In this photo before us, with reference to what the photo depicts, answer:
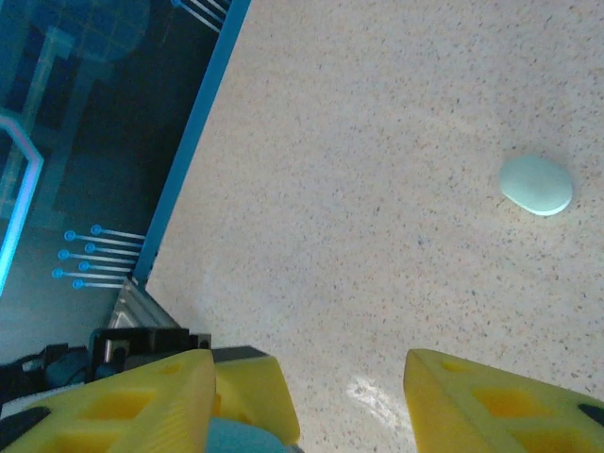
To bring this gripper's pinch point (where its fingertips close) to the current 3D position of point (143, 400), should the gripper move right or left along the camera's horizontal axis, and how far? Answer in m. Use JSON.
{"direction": "left", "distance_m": 0.032}

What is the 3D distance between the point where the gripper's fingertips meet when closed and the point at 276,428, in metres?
0.048

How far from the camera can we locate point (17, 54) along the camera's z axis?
520 millimetres

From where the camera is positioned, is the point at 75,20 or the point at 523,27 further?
the point at 75,20

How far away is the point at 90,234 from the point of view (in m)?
0.676

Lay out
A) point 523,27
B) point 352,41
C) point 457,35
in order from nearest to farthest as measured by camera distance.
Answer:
point 523,27 → point 457,35 → point 352,41

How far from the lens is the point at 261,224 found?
539mm

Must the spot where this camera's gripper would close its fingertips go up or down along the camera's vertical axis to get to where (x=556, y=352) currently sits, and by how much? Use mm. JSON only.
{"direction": "down", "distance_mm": 67}

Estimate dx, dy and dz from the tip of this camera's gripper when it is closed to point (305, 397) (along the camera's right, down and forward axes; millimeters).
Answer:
(1, 168, 352)

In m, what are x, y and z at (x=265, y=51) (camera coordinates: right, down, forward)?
(-0.062, -0.292, 0.601)

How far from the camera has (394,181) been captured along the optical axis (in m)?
0.420

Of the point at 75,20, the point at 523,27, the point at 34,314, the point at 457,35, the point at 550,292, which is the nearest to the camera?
the point at 550,292

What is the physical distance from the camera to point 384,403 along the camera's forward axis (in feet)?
1.260

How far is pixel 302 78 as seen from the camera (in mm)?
537

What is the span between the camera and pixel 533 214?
0.330 m

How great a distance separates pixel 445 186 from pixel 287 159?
23.2cm

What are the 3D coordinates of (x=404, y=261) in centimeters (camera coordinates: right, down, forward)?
(10.9, 3.4, 39.7)

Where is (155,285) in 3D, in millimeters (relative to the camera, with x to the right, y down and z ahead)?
(-275, 102, 684)

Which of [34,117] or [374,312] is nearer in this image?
[374,312]

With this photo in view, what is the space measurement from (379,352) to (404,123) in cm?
25.9

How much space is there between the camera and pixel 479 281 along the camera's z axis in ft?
1.141

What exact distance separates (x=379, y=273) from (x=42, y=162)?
55.5 centimetres

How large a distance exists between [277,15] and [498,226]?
483mm

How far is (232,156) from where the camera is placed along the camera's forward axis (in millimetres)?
607

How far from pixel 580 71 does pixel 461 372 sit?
0.372 m

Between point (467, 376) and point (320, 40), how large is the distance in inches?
21.55

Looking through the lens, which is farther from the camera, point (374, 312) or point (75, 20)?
point (75, 20)
